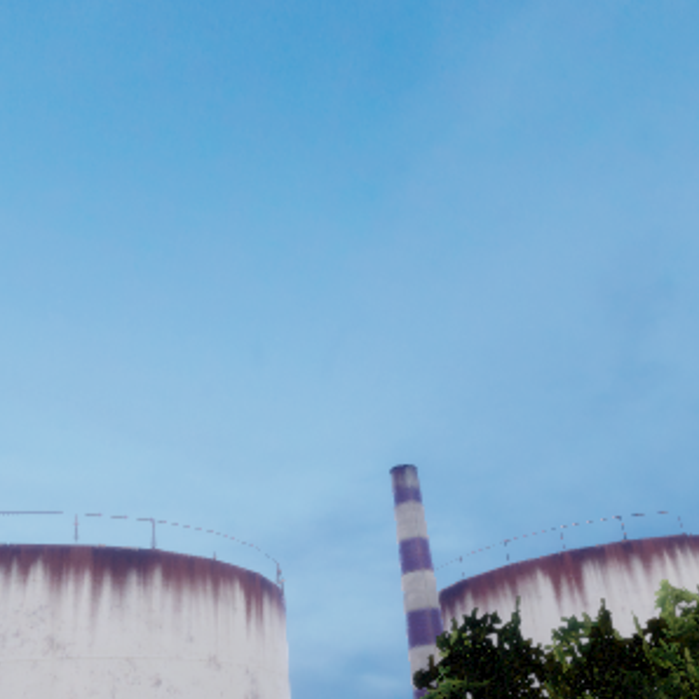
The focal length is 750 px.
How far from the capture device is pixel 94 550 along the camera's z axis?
7050 cm

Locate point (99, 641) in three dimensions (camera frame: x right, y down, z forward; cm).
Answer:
(-2260, 2724, 6611)

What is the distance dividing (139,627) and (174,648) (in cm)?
406

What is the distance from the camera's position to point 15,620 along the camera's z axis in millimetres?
64902

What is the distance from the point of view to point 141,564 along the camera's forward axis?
7185 centimetres

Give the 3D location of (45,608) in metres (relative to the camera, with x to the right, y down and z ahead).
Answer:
(-27.14, 24.03, 66.01)

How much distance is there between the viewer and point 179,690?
6763cm

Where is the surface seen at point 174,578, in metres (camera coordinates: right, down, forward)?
(-17.37, 23.71, 73.30)

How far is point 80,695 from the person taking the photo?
62895mm

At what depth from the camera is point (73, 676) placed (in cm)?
6347

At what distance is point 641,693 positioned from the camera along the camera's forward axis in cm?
1121

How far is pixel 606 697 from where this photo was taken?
41.9 ft

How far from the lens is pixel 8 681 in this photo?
62025mm
